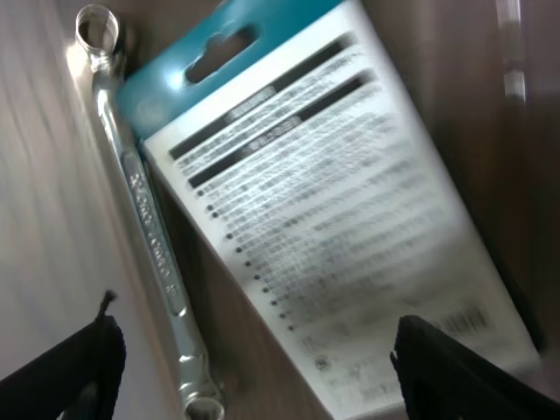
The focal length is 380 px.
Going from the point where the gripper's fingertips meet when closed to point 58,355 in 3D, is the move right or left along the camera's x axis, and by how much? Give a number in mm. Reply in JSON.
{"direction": "left", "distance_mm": 36}

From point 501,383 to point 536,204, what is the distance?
0.409 ft

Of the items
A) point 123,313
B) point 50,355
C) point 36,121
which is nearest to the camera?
point 50,355

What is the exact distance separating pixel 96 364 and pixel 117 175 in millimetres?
92

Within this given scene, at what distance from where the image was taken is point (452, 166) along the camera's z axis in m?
0.160

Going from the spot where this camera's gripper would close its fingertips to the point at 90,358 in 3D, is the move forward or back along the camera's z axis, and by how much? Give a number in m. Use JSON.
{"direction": "back", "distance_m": 0.021}

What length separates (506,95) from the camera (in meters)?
0.155

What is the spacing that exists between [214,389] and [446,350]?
130mm

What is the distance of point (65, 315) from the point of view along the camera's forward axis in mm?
164

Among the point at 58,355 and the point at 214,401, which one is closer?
the point at 58,355

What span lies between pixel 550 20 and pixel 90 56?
17.6cm

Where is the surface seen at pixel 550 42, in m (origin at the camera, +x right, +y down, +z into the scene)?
(0.104, -0.065, 0.152)

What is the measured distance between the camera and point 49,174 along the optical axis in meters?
0.149

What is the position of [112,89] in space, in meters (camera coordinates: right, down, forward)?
(-0.063, -0.045, 0.138)

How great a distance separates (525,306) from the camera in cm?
17.6

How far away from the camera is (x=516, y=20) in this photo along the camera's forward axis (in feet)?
0.488

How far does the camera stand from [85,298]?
0.163m

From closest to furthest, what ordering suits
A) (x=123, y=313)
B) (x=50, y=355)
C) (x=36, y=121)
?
(x=50, y=355), (x=36, y=121), (x=123, y=313)

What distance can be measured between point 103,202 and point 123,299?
44mm

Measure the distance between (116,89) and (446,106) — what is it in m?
0.129

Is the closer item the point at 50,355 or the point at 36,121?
the point at 50,355

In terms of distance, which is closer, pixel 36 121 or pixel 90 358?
pixel 90 358

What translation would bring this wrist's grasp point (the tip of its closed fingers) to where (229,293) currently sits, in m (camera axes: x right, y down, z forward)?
(-0.016, 0.002, 0.069)

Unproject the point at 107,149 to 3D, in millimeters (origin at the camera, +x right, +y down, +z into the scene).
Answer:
(-70, -24, 148)

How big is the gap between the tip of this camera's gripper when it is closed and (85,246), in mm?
101

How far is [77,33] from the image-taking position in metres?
0.134

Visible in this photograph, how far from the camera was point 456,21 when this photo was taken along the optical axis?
0.147 m
